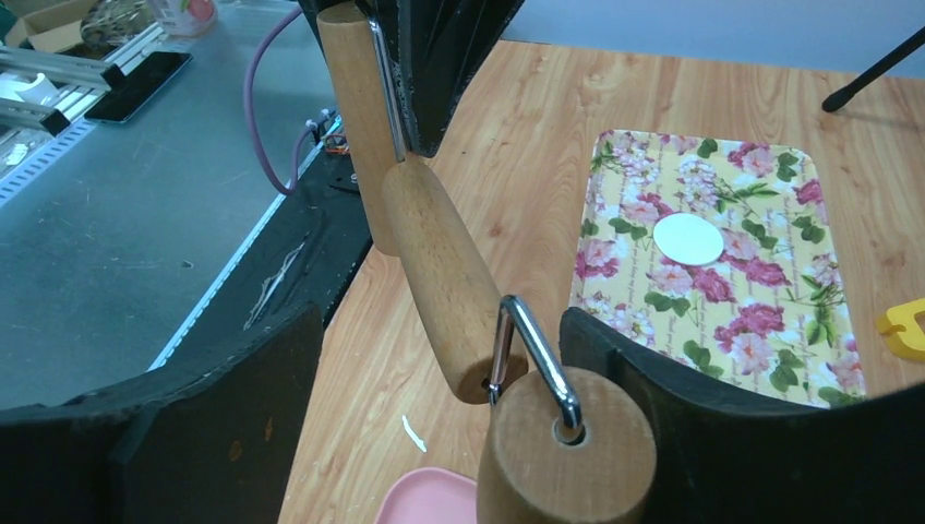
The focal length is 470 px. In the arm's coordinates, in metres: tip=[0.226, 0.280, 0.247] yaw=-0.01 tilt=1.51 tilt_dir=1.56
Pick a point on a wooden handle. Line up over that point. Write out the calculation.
Wooden handle: pixel (451, 283)
Going straight down, the gripper lands at: (439, 316)
Error right in the image ≈ 0.006 m
Error up in the image ≈ -0.009 m (as if seen from straight overhead; perspective puts the point's pixel above the landing spot)
Image right, in the arm's axes = (cos(yaw), sin(yaw)) = (cos(-0.01), sin(-0.01)) = (1.000, -0.010)
Image up, in the arm's axes = (-sin(yaw), cos(yaw)) = (0.010, 1.000)
Move = error right · image right + error up · image up = 0.006 · (1.000, -0.010) + (-0.009) · (0.010, 1.000) = (0.006, -0.009) m
New position = tip + move = (0.226, 0.280) + (0.006, -0.009) = (0.232, 0.271) m
Length of the move = √(0.006² + (-0.009)²) = 0.011 m
Lined up already (within 0.02 m)? 0.011 < 0.02, so yes
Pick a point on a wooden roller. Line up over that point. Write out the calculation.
Wooden roller: pixel (419, 229)
Going straight down, the gripper lands at: (439, 316)
Error right in the image ≈ -0.003 m
Error up in the image ≈ 0.013 m
Image right, in the arm's axes = (cos(yaw), sin(yaw)) = (cos(-0.01), sin(-0.01)) = (1.000, -0.010)
Image up, in the arm's axes = (-sin(yaw), cos(yaw)) = (0.010, 1.000)
Move = error right · image right + error up · image up = -0.003 · (1.000, -0.010) + 0.013 · (0.010, 1.000) = (-0.003, 0.013) m
New position = tip + move = (0.226, 0.280) + (-0.003, 0.013) = (0.223, 0.293) m
Length of the move = √((-0.003)² + 0.013²) = 0.013 m
Lined up already (within 0.02 m)? 0.013 < 0.02, so yes
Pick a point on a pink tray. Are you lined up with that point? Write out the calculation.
Pink tray: pixel (432, 496)
Going straight down, the gripper lands at: (439, 316)
Error right in the image ≈ -0.024 m
Error up in the image ≈ -0.013 m
Image right, in the arm's axes = (cos(yaw), sin(yaw)) = (cos(-0.01), sin(-0.01)) = (1.000, -0.010)
Image up, in the arm's axes = (-sin(yaw), cos(yaw)) = (0.010, 1.000)
Move = error right · image right + error up · image up = -0.024 · (1.000, -0.010) + (-0.013) · (0.010, 1.000) = (-0.024, -0.013) m
New position = tip + move = (0.226, 0.280) + (-0.024, -0.013) = (0.202, 0.267) m
Length of the move = √((-0.024)² + (-0.013)²) = 0.027 m
Lined up (within 0.02 m)? 0.027 ≥ 0.02, so no
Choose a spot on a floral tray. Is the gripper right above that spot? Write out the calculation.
Floral tray: pixel (743, 316)
Going straight down, the gripper lands at: (439, 316)
Error right in the image ≈ 0.233 m
Error up in the image ≈ 0.117 m
Image right, in the arm's axes = (cos(yaw), sin(yaw)) = (cos(-0.01), sin(-0.01)) = (1.000, -0.010)
Image up, in the arm's axes = (-sin(yaw), cos(yaw)) = (0.010, 1.000)
Move = error right · image right + error up · image up = 0.233 · (1.000, -0.010) + 0.117 · (0.010, 1.000) = (0.234, 0.115) m
New position = tip + move = (0.226, 0.280) + (0.234, 0.115) = (0.460, 0.395) m
Length of the move = √(0.234² + 0.115²) = 0.261 m
Lined up (within 0.02 m)? 0.261 ≥ 0.02, so no
